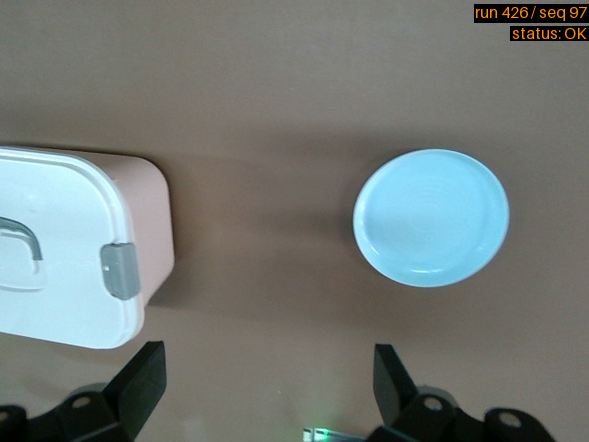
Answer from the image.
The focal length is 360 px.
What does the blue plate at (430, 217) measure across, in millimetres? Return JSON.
{"estimate_mm": 188}
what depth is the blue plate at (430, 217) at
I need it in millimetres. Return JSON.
{"estimate_mm": 458}
